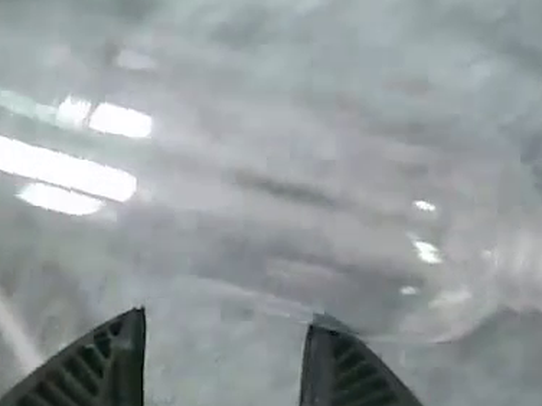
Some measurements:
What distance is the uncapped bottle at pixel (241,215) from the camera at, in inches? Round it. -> ~6 inches
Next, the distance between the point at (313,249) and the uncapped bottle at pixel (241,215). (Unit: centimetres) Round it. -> ~2 centimetres
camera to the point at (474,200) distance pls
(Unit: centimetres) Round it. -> ~14 centimetres
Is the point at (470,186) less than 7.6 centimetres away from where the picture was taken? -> no
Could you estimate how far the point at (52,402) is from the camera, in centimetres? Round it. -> ~10 centimetres
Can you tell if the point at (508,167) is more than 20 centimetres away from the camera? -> no
